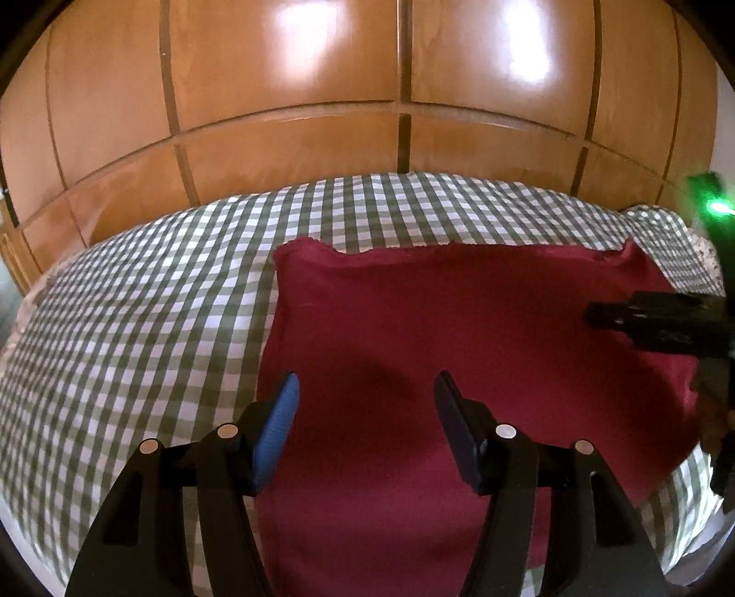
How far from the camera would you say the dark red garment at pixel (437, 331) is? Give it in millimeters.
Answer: around 168 mm
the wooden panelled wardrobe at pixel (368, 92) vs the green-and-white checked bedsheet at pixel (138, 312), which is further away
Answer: the wooden panelled wardrobe
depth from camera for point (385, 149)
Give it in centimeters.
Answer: around 36.7 cm
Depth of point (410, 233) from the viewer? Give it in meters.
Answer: around 0.286 m
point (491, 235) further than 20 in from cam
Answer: nope
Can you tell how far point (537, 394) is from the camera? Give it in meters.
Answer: around 0.137 m
